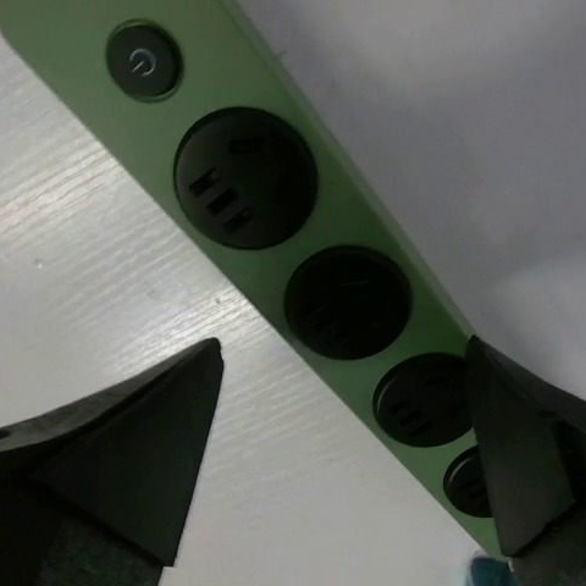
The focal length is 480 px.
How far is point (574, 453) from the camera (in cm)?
7.0
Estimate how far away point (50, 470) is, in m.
0.068
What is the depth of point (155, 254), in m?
0.163
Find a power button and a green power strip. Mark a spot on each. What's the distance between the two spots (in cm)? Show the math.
Power button: pixel (144, 57), depth ≈ 10.8 cm
Green power strip: pixel (62, 37), depth ≈ 10.6 cm
Offset in the image plane ≈ 1.8 cm
Depth offset = 10.8 − 10.6 = 0.2 cm
Distance = √(offset in the image plane² + depth offset²) = √(1.8² + 0.2²) = 1.8 cm
